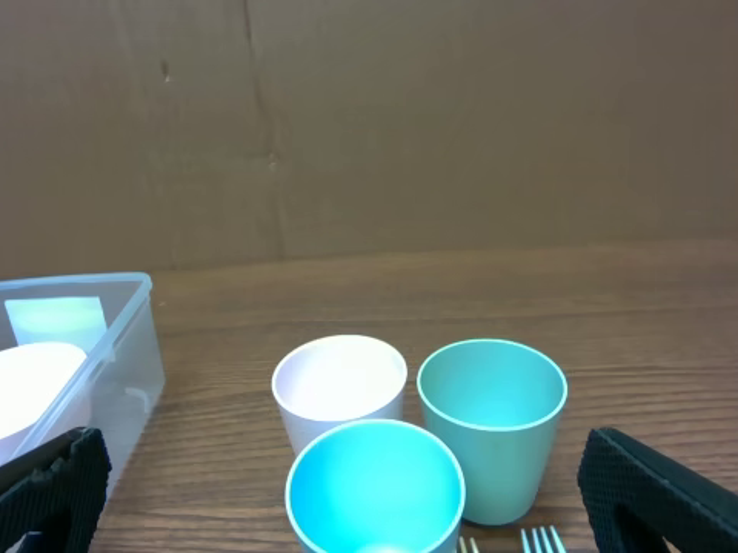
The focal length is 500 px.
After rotating the picture a whole turn, is the blue cup at pixel [377, 478] on the right or left of the green cup at pixel [489, 383]?
Answer:
left
To slide the green cup at pixel [489, 383] away from the centre of the photo, which side of it should I push, left or right?
Answer:
left
